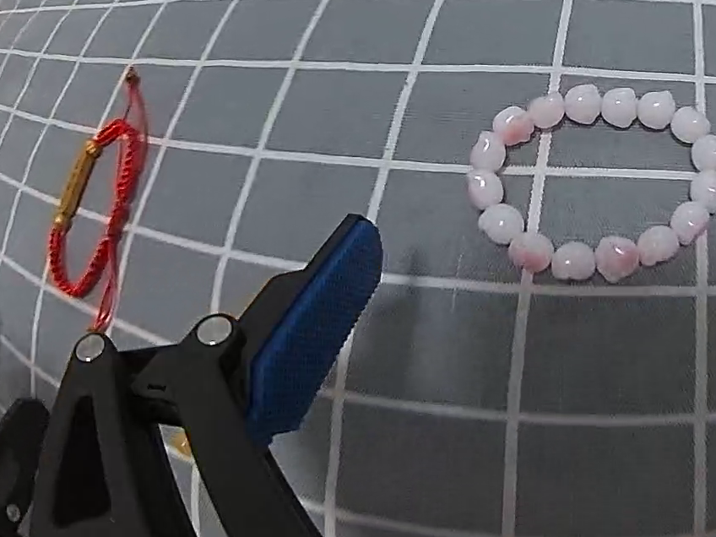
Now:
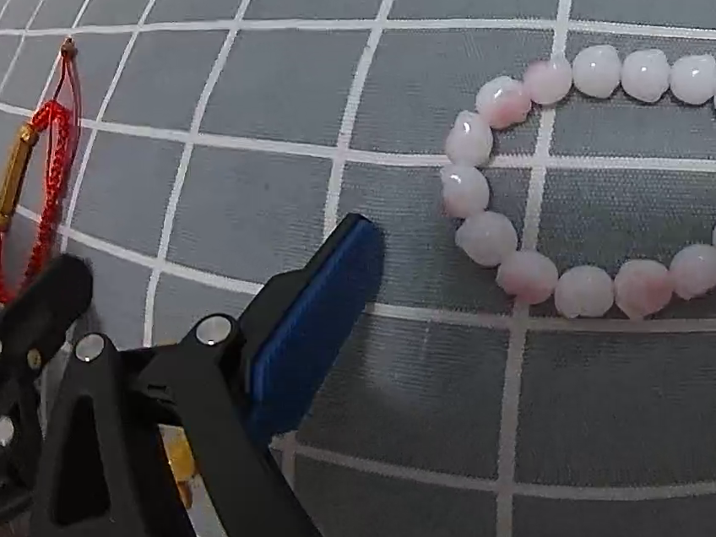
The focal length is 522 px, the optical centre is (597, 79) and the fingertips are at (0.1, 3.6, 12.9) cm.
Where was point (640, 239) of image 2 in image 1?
[615, 225]
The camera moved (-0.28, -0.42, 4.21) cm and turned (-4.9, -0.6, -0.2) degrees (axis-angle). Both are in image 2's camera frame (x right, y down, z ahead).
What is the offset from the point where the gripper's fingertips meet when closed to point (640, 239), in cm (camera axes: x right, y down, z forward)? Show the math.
Match in image 1: (615, 225)
Lens distortion: small
Without the rotation = (615, 225) rotated by (4.9, 0.6, 0.2) degrees = (620, 178)
Parallax in y = 178 - 239 = -61 px
Pixels from centre = 178 - 79 = 99 px
Depth = (focal length * move down - pixels from centre * move ahead) / parallax = (522 * (-0.42) - 99 * 4.21) / (-61) = (-219.24 - 416.79) / (-61) = -636.03 / (-61) = 10.4 cm
Right of the camera = (x - centre x) * depth / focal length = (640 - 597) * 10.4 / 522 = 0.9 cm
Down from the camera = (y - centre y) * depth / focal length = (239 - 79) * 10.4 / 522 = 3.2 cm
Offset = (right, down, depth) - fingertips = (0.9, 3.2, 10.4) - (0.1, 3.6, 12.9) = (0.8, -0.4, -2.5) cm
Would closing now pinch that exact spot? yes
